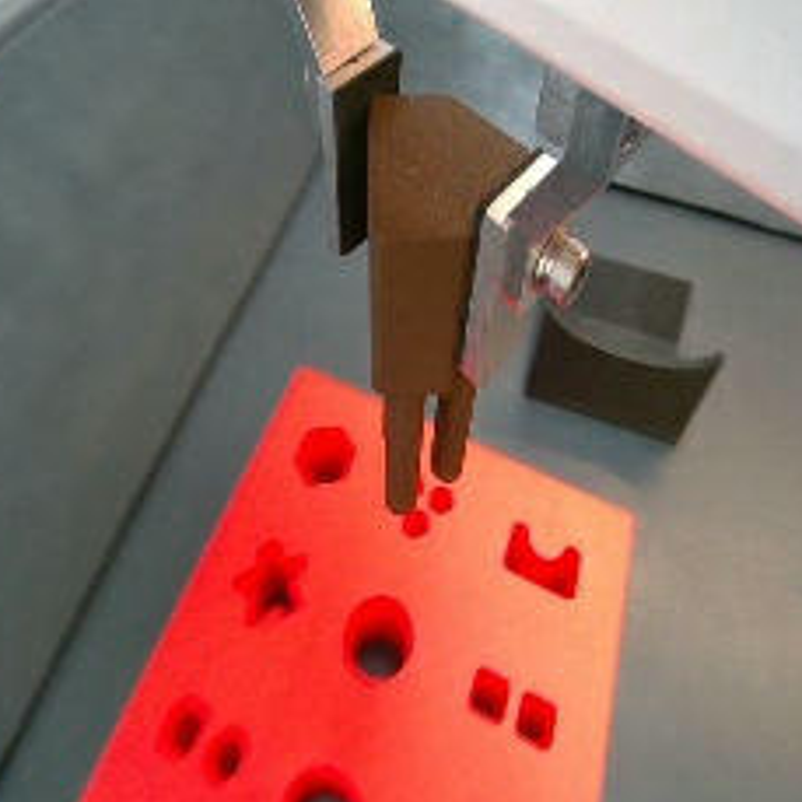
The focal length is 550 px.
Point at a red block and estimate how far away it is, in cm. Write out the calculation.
Pixel: (495, 604)
Edges: (184, 597), (599, 784)
Size in the image = √((599 − 184)² + (784 − 597)²) = 455 px
Real size ≈ 22.7 cm
Distance = focal length × real size / size in the image = 550 × 22.7 / 455 = 27.4 cm
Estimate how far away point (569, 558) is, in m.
0.326
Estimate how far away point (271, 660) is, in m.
0.289
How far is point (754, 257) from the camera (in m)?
0.515
